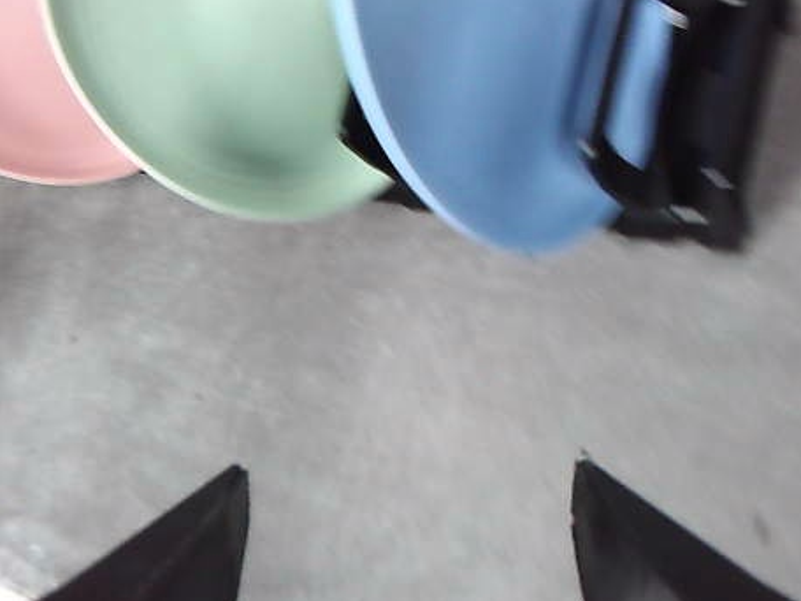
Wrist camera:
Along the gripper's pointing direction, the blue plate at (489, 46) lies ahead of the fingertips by 23 centimeters.
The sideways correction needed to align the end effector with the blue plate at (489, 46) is 3 centimeters to the right.
